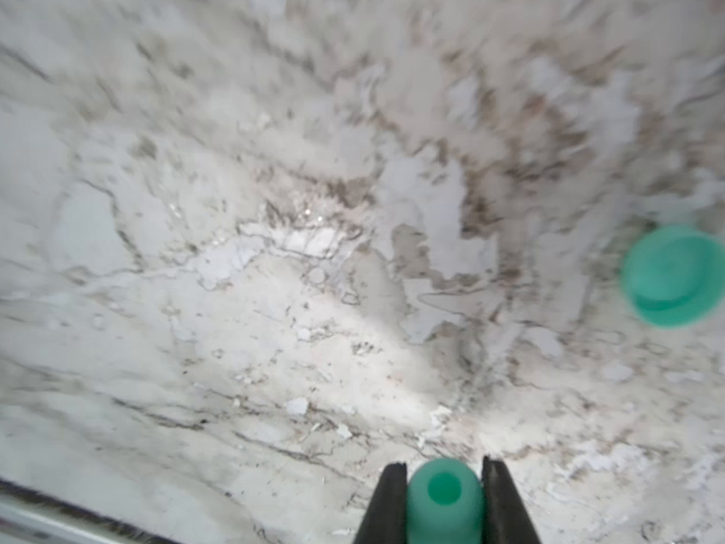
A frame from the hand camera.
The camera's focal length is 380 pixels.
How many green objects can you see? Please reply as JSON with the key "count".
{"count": 2}

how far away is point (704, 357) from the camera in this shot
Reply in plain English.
The camera sees point (704, 357) at a depth of 4 inches.

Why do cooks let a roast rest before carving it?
Resting helps the meat hold on to its juices, so less runs out when it is sliced.

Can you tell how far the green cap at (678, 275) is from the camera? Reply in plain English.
The camera depth at the green cap at (678, 275) is 4 inches.

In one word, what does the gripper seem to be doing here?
Grasping

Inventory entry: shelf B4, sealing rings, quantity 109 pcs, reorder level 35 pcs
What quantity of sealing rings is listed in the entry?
The entry lists 109 pcs of sealing rings.

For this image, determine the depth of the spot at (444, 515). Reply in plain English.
The z-distance from the camera to the spot at (444, 515) is 3 inches.

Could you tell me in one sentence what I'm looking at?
A dark gripper is at a small green piece on a mottled white and brown marble-look surface, with a round green object lying off to the right.

